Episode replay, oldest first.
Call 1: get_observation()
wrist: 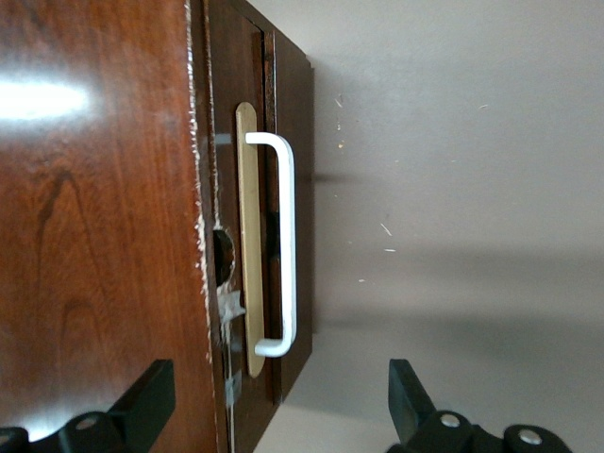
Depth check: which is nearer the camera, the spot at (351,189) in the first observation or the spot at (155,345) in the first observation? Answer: The spot at (155,345) in the first observation
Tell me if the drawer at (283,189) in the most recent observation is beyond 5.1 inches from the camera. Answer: Yes
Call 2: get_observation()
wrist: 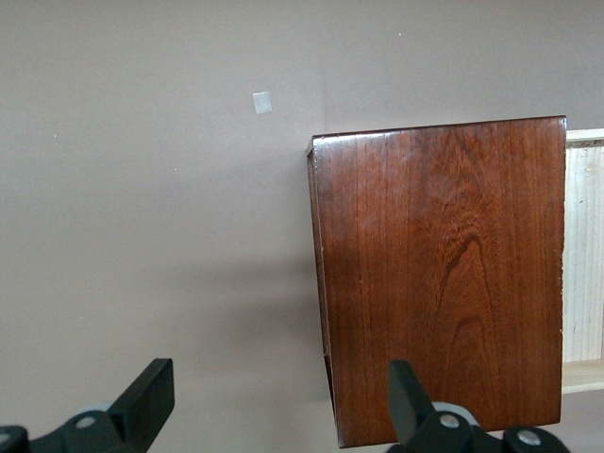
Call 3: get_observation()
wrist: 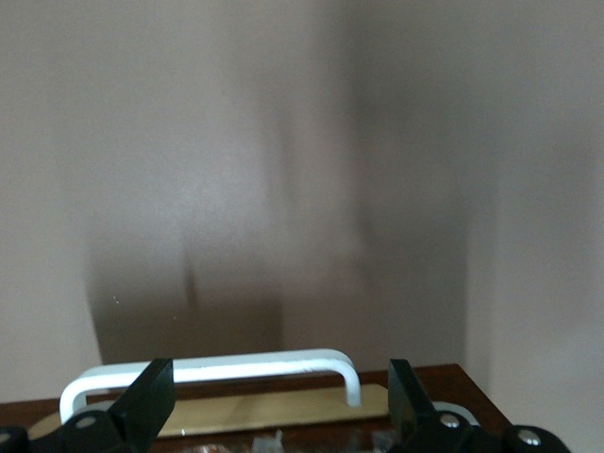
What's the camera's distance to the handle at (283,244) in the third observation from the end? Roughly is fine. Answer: 10 inches
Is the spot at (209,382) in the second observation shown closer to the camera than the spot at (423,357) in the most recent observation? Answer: No
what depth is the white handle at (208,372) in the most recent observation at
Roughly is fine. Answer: 8 inches
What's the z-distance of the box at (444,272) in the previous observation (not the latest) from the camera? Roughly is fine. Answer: 15 inches
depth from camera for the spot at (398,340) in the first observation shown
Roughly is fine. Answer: 16 inches
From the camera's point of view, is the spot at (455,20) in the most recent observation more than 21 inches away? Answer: No
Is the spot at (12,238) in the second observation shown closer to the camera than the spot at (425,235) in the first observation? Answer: No
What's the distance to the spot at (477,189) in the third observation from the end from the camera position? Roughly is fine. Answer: 14 inches
